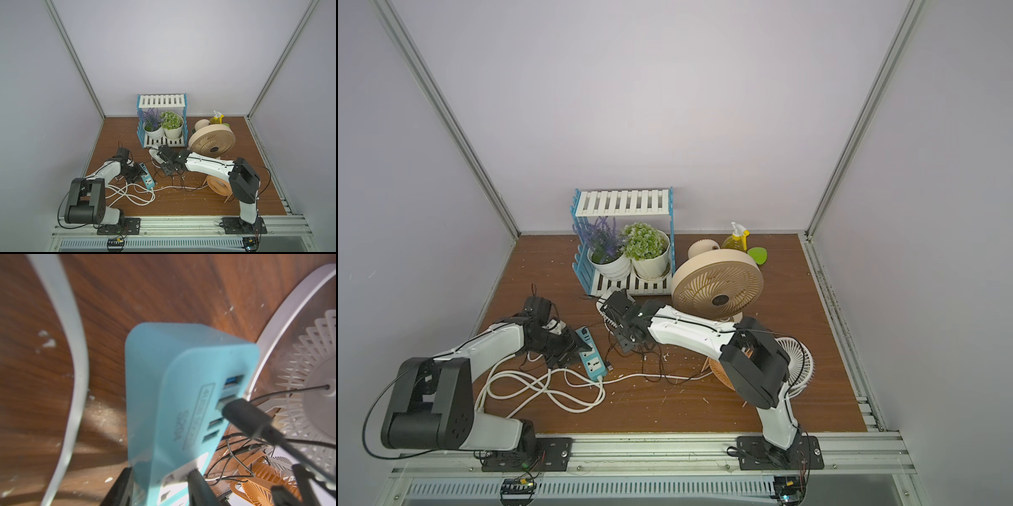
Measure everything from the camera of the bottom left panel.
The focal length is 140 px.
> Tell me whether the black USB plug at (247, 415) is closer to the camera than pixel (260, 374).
Yes.
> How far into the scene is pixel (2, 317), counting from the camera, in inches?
1.5 in.
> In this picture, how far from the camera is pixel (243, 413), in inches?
2.5 in.
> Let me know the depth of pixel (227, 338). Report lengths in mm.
64 mm.
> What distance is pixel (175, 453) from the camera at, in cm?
6.8 cm.
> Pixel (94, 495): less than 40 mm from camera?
No.
